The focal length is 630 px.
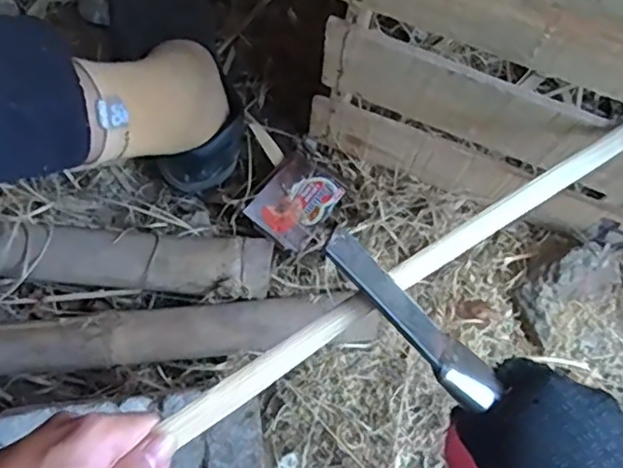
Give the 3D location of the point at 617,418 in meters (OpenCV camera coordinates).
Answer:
(0.162, 0.097, 0.345)

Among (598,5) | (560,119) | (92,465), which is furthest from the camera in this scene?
(560,119)

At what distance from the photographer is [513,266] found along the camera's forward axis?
0.596 meters

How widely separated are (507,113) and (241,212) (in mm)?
261

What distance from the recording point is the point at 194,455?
46.5cm

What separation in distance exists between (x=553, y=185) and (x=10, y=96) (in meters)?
0.364

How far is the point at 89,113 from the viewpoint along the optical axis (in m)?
0.486

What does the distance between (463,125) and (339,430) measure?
0.287 metres

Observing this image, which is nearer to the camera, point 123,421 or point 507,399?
point 123,421

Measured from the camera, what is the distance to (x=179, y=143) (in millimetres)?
569

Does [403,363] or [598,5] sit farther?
[403,363]

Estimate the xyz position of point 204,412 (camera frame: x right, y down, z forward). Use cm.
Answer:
(-5.7, 9.5, 34.2)

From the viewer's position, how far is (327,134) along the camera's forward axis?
2.047ft

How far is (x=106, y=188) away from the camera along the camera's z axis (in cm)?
64.9

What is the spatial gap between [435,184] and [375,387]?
0.201 m

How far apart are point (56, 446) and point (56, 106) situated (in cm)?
25.5

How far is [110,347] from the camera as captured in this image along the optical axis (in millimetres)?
549

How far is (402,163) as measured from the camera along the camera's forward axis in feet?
2.021

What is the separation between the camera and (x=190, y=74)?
57.2cm

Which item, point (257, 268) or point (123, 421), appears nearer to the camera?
point (123, 421)

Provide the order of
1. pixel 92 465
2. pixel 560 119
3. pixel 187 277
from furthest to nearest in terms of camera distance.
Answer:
pixel 187 277
pixel 560 119
pixel 92 465

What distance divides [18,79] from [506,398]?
14.52 inches

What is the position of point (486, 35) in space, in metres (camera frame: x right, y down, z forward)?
(0.109, -0.123, 0.392)
